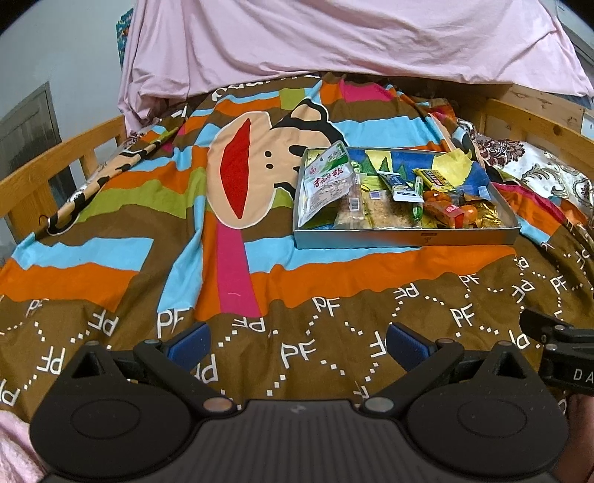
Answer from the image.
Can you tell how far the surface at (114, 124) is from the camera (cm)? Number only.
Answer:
58.4
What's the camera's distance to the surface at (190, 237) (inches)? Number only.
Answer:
12.9
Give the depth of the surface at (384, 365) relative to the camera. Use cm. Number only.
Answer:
22.0
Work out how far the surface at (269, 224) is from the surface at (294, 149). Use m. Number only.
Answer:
0.220
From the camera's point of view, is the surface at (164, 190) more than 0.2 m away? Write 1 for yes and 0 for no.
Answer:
1
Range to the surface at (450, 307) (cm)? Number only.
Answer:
26.0
